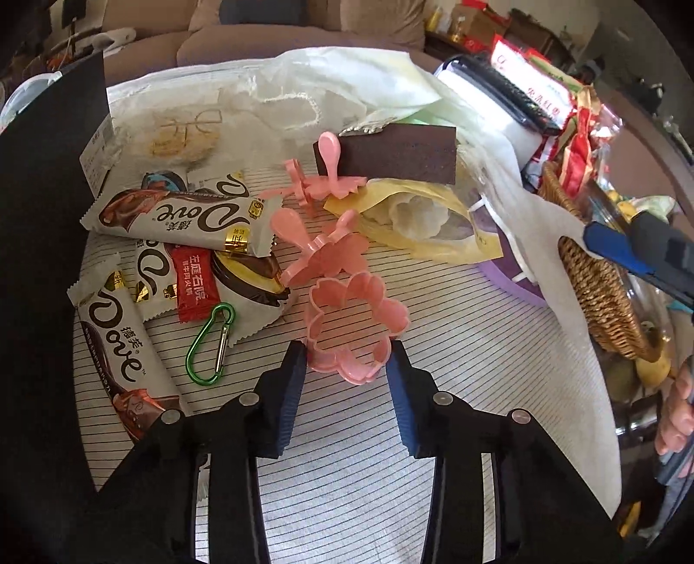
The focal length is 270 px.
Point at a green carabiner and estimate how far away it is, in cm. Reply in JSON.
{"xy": [227, 308], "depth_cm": 12.5}
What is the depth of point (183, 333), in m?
0.119
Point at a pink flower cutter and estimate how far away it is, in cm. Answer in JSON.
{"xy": [331, 292], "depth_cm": 13.1}
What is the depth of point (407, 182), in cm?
15.2
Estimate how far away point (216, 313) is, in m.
0.125
